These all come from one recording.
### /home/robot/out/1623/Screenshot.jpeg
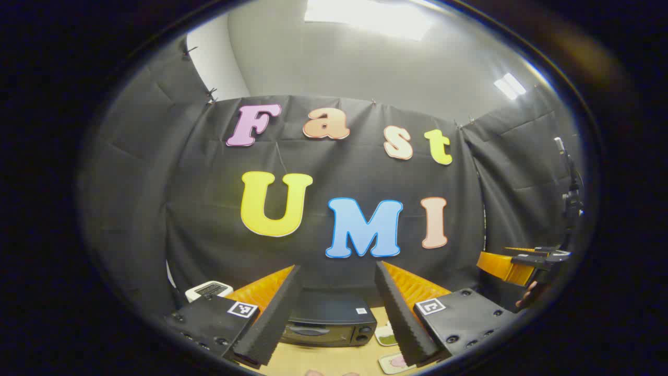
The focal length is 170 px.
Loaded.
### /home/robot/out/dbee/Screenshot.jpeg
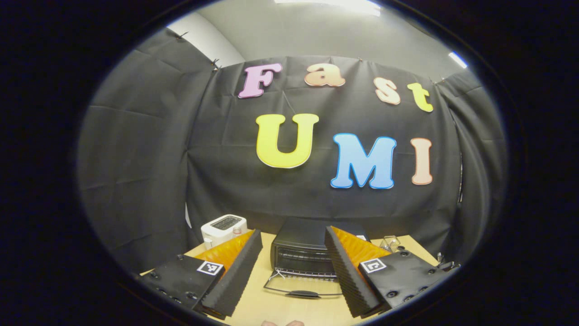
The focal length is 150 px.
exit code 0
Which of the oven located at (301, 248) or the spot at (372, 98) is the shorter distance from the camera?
Pretty sure it's the oven located at (301, 248).

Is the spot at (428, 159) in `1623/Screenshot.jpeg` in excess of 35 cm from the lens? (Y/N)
Y

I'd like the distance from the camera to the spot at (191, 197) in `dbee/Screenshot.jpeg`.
Looks like 83.1 cm.

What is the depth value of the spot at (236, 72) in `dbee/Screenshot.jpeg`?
Looks like 84.2 cm.

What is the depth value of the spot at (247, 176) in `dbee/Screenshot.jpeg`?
Depth: 79.8 cm.

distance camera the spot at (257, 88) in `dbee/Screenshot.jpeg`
Approximately 81.3 cm.

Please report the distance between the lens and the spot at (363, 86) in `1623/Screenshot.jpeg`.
188.1 cm from the camera.

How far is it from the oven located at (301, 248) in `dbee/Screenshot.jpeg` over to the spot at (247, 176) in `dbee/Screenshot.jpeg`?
About 54.3 cm, straight-line.

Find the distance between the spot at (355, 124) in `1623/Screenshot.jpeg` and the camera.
It's roughly 87.8 cm from the lens.

